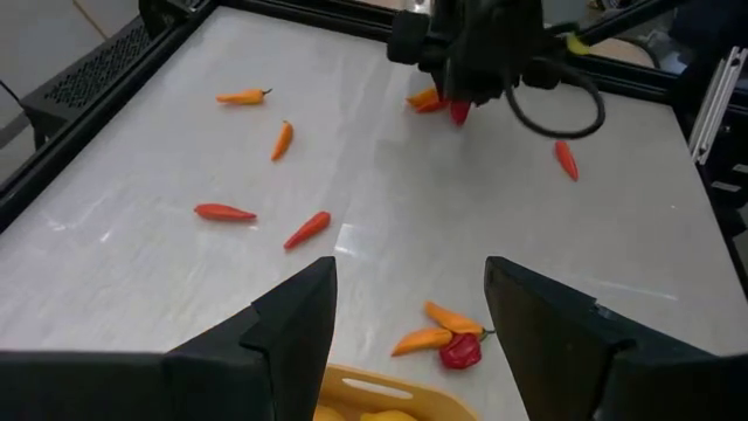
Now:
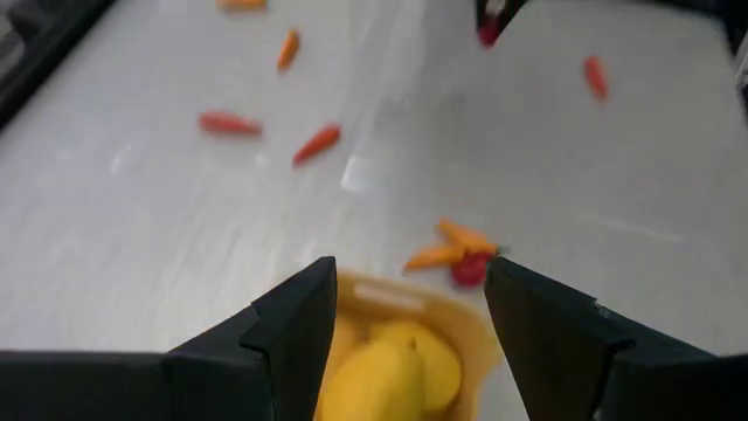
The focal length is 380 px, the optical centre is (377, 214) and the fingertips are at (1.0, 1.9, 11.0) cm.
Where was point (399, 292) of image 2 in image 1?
[386, 384]
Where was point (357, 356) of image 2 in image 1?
out of view
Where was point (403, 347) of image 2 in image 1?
out of view
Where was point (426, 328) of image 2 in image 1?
[412, 416]
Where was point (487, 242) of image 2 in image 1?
[473, 324]
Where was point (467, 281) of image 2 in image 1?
[455, 366]
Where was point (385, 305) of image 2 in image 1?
[373, 395]
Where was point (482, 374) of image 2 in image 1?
out of view
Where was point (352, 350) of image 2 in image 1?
out of view
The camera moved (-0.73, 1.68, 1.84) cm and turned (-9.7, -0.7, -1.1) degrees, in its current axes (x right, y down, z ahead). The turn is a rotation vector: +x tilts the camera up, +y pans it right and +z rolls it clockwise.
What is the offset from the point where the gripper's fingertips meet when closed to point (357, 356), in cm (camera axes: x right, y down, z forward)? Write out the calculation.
Match in image 1: out of view, so can't triangulate
Depth ≈ 21.5 cm
Right of the camera = (x - centre x) · depth / focal length = (357 - 377) · 21.5 / 380 = -1.1 cm
Down from the camera = (y - centre y) · depth / focal length = (356 - 214) · 21.5 / 380 = 8.0 cm
Offset = (right, down, depth) - fingertips = (-1.1, 8.0, 21.5) - (1.0, 1.9, 11.0) = (-2.1, 6.1, 10.5) cm
Is that point where the fingertips would close? no
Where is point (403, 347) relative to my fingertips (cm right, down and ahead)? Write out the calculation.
Match in image 1: out of view, so can't triangulate
Depth ≈ 21.6 cm
Right of the camera = (x - centre x) · depth / focal length = (403 - 377) · 21.6 / 380 = 1.5 cm
Down from the camera = (y - centre y) · depth / focal length = (347 - 214) · 21.6 / 380 = 7.6 cm
Offset = (right, down, depth) - fingertips = (1.5, 7.6, 21.6) - (1.0, 1.9, 11.0) = (0.5, 5.7, 10.6) cm
Is that point where the fingertips would close? no
